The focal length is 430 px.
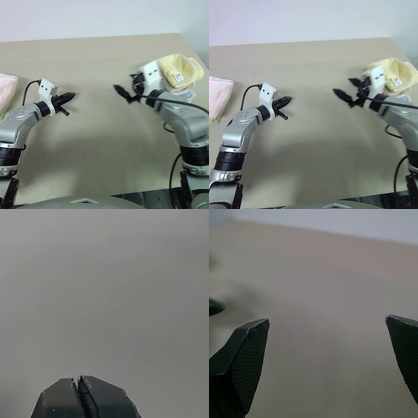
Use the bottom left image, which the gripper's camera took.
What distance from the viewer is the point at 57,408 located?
7.5 cm

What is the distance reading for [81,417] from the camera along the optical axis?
74mm

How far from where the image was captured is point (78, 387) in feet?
0.29

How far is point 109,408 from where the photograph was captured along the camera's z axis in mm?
75
